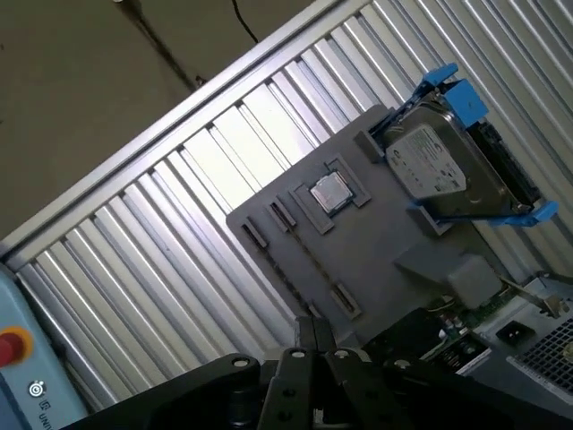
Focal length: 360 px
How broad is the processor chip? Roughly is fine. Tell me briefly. The estimated width of the processor chip is 3 cm.
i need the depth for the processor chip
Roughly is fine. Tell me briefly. From the lens, the processor chip is about 36 cm away.
